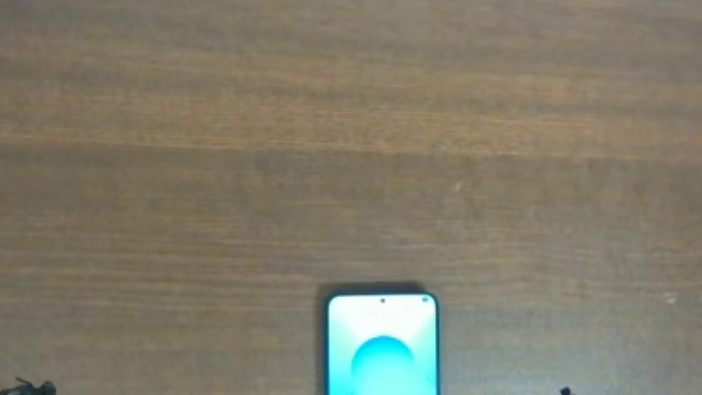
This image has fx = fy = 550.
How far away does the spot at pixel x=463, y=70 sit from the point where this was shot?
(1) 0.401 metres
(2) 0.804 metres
(1) 0.401 metres
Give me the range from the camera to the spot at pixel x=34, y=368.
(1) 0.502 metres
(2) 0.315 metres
(2) 0.315 metres
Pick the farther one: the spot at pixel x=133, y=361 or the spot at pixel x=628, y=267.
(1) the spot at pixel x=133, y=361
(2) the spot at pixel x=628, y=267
(2) the spot at pixel x=628, y=267
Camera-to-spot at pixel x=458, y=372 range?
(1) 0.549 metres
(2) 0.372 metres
(2) 0.372 metres
